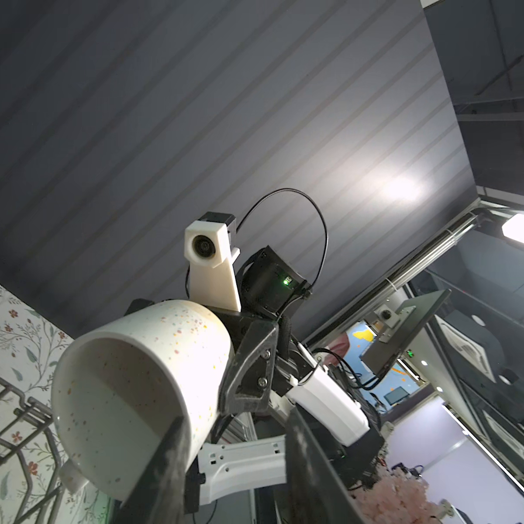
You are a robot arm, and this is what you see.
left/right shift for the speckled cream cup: 3.7 cm left
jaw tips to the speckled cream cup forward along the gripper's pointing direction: 5.0 cm
